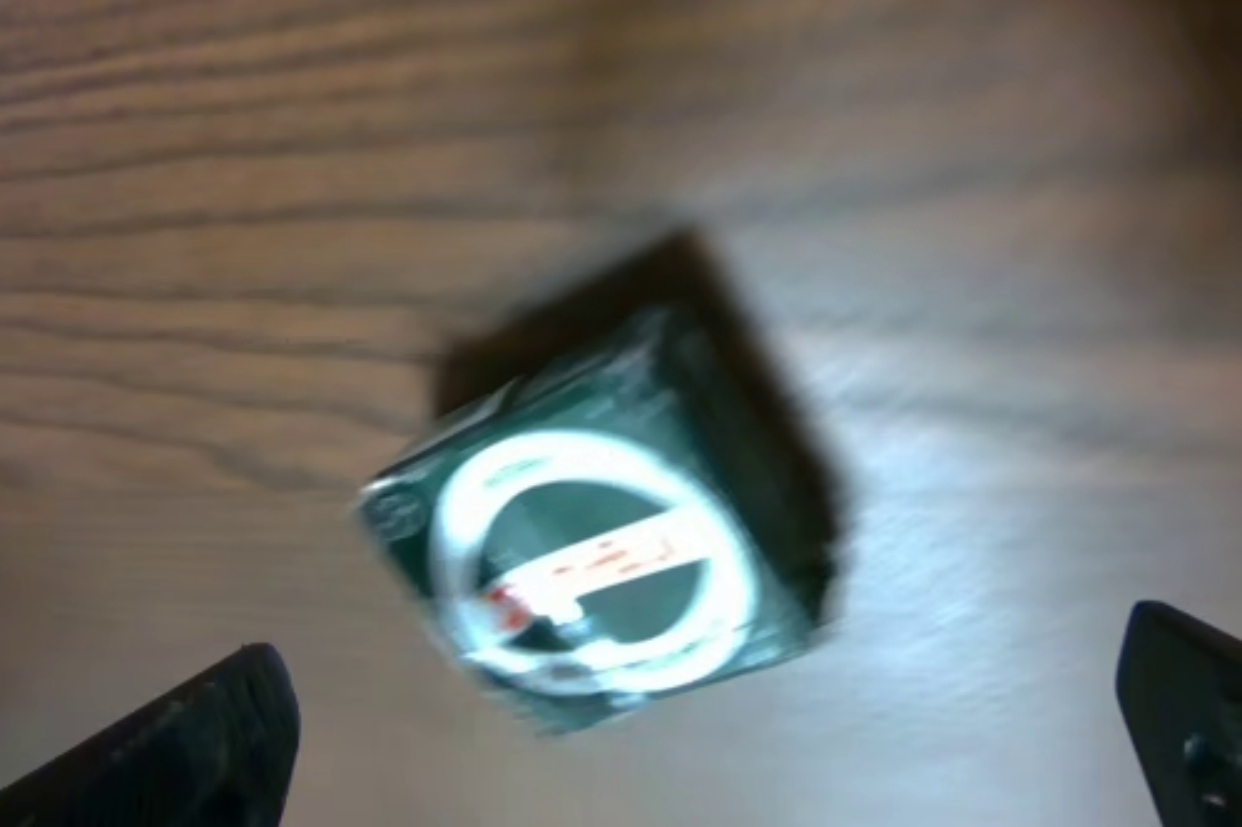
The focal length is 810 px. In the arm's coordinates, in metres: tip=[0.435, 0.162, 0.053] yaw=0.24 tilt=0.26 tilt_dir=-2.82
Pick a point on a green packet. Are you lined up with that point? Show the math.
Green packet: pixel (601, 536)
Spot straight below the gripper: (747, 519)
Gap right in the picture ≈ -0.023 m
Gap up in the picture ≈ -0.005 m
Picture right, in the arm's axes = (cos(yaw), sin(yaw)) = (cos(0.24), sin(0.24)) = (0.971, 0.238)
Picture up, in the arm's axes = (-sin(yaw), cos(yaw)) = (-0.238, 0.971)
Move = gap right × picture right + gap up × picture up = -0.023 × (0.971, 0.238) + (-0.005) × (-0.238, 0.971) = (-0.021, -0.010) m
Target = tip + move = (0.435, 0.162) + (-0.021, -0.010) = (0.414, 0.152) m
Length of the move = √((-0.021)² + (-0.010)²) = 0.023 m
Lined up (within 0.02 m)? 0.023 ≥ 0.02, so no
